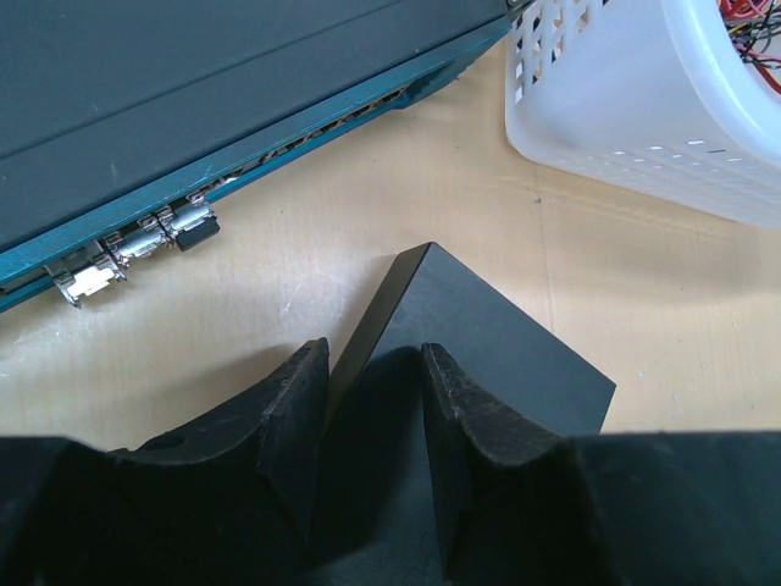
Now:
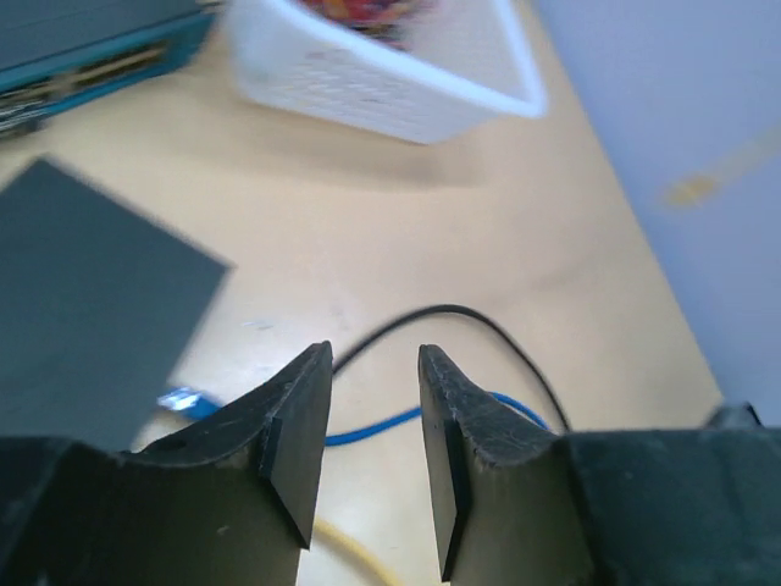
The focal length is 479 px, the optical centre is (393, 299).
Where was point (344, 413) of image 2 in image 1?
out of view
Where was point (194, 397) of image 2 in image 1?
out of view
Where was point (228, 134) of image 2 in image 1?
[476, 211]
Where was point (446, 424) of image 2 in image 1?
on the gripper
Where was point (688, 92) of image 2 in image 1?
out of view
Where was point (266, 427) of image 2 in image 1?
on the gripper
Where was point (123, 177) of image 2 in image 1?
[313, 293]
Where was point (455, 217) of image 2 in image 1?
[756, 347]
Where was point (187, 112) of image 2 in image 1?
[425, 173]
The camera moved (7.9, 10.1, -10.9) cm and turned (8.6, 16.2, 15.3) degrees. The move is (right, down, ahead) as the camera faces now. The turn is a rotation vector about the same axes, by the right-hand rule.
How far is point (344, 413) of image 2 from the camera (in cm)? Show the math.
In image 1: out of view, so can't triangulate
Depth ≈ 29.1 cm
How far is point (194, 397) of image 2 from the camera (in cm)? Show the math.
In image 1: out of view, so can't triangulate
Depth ≈ 22.8 cm
